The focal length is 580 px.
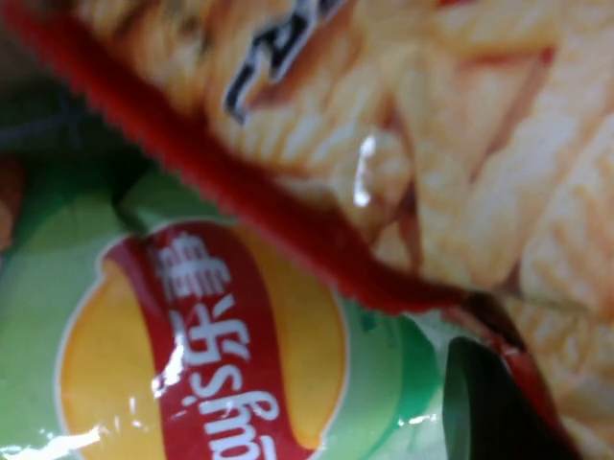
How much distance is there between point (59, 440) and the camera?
126mm

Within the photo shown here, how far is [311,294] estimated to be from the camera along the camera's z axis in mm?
138

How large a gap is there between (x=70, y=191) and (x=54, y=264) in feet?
0.063

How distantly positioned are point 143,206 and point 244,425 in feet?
0.183

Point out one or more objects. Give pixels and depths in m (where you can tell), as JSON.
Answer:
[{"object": "green bag", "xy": [192, 364], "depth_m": 0.130}, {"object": "red bag", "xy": [460, 144]}]

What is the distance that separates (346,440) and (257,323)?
38mm

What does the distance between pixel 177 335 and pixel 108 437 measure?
2.6 centimetres

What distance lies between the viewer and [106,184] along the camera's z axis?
5.51 inches

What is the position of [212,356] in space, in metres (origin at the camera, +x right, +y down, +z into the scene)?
(-0.021, 0.027, 0.131)

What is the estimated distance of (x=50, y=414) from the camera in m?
0.124

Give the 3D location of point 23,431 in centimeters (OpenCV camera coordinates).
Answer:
(-5.9, 4.1, 12.4)

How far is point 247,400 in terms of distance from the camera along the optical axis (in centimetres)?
13.5

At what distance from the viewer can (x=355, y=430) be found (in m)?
0.143

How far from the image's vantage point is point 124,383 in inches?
4.95

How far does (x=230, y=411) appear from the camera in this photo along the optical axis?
0.439 feet
